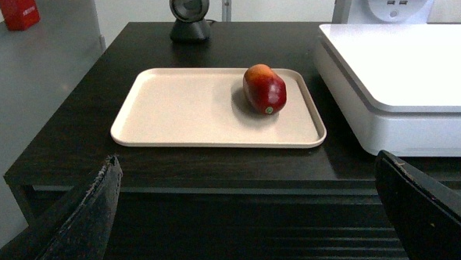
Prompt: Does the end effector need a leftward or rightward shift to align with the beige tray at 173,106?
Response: left

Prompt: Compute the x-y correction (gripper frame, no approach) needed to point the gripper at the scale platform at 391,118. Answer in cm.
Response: 19.2 right and 13.9 down

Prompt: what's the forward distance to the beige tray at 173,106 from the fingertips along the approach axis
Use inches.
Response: 14.1

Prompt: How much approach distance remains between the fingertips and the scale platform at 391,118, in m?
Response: 0.222

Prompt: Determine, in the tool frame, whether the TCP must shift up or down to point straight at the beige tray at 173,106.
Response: down

